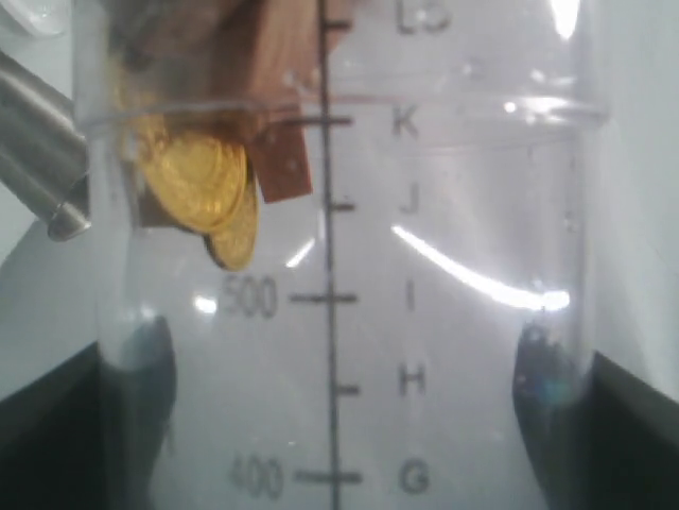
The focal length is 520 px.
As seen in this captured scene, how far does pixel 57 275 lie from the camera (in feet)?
2.29

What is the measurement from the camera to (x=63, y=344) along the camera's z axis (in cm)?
70.9

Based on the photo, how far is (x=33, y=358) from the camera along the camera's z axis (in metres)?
0.71

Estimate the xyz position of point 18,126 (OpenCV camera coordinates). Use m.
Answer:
(-0.216, -0.071, 0.356)

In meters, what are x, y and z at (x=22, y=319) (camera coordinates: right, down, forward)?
(-0.422, 0.116, 0.706)

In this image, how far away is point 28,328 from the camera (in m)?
0.71

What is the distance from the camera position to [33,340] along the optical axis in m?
0.71

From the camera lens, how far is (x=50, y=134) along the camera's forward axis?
1.204 ft

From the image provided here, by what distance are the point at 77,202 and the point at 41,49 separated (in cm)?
12.6

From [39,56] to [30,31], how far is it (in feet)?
0.10

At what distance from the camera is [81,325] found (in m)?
0.71

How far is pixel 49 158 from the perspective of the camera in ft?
1.19

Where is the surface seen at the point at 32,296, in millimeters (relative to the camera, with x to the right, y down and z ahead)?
(-407, 86, 702)

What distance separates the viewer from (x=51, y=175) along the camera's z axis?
35.8 cm
